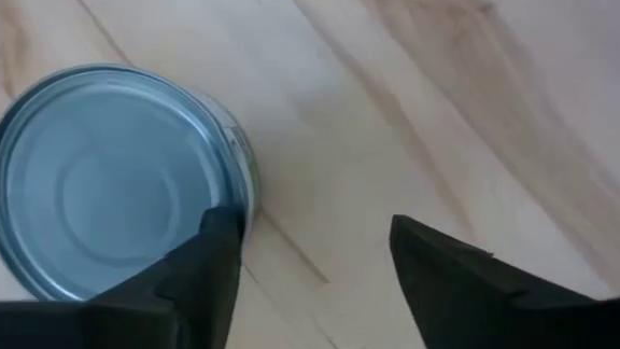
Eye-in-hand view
[request] Compute the lateral displacement of the blue-topped tin located at [112, 178] from the center of the fingertips.
[reply] left by 64 mm
[request] Does the robot need to move its hand up or down, as its camera sees things, to point at the blue-topped tin located at [112, 178]?
[reply] up
